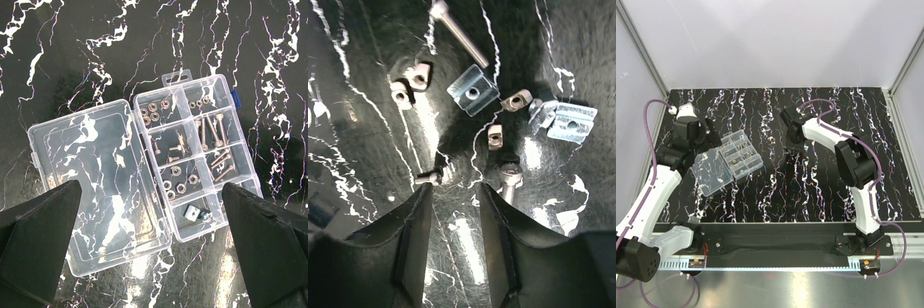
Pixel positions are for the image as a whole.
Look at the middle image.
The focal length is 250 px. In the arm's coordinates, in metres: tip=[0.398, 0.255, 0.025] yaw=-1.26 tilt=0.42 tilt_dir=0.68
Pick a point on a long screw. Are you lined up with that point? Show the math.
Long screw: at (457, 31)
Going straight down, the gripper lands at: (458, 177)
Offset right in the image ≈ 0.001 m
Offset up in the image ≈ 0.084 m
Image right, in the arm's axes = (cos(yaw), sin(yaw)) = (cos(-1.26), sin(-1.26)) = (0.306, -0.952)
Image up, in the arm's axes = (-sin(yaw), cos(yaw)) = (0.952, 0.306)
Move = offset right * image right + offset up * image up = 0.001 * (0.306, -0.952) + 0.084 * (0.952, 0.306) = (0.080, 0.025) m
New position = tip + move = (0.398, 0.255) + (0.080, 0.025) = (0.478, 0.280) m
Distance to move = sqrt(0.080^2 + 0.025^2) = 0.084 m
Lined up (within 0.02 m)? 0.084 >= 0.02, so no
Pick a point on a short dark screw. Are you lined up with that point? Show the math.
Short dark screw: at (429, 178)
Going straight down, the gripper lands at: (458, 177)
Offset right in the image ≈ -0.018 m
Offset up in the image ≈ -0.001 m
Image right, in the arm's axes = (cos(yaw), sin(yaw)) = (cos(-1.26), sin(-1.26)) = (0.306, -0.952)
Image up, in the arm's axes = (-sin(yaw), cos(yaw)) = (0.952, 0.306)
Move = offset right * image right + offset up * image up = -0.018 * (0.306, -0.952) + (-0.001) * (0.952, 0.306) = (-0.006, 0.017) m
New position = tip + move = (0.398, 0.255) + (-0.006, 0.017) = (0.392, 0.272) m
Distance to move = sqrt((-0.006)^2 + 0.017^2) = 0.018 m
Lined up (within 0.02 m)? 0.018 < 0.02, so yes
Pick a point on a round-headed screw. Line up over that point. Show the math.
Round-headed screw: at (509, 176)
Going straight down, the gripper lands at: (458, 177)
Offset right in the image ≈ 0.032 m
Offset up in the image ≈ 0.010 m
Image right, in the arm's axes = (cos(yaw), sin(yaw)) = (cos(-1.26), sin(-1.26)) = (0.306, -0.952)
Image up, in the arm's axes = (-sin(yaw), cos(yaw)) = (0.952, 0.306)
Move = offset right * image right + offset up * image up = 0.032 * (0.306, -0.952) + 0.010 * (0.952, 0.306) = (0.019, -0.027) m
New position = tip + move = (0.398, 0.255) + (0.019, -0.027) = (0.417, 0.228) m
Distance to move = sqrt(0.019^2 + (-0.027)^2) = 0.033 m
Already lined up (within 0.02 m)? 0.033 >= 0.02, so no
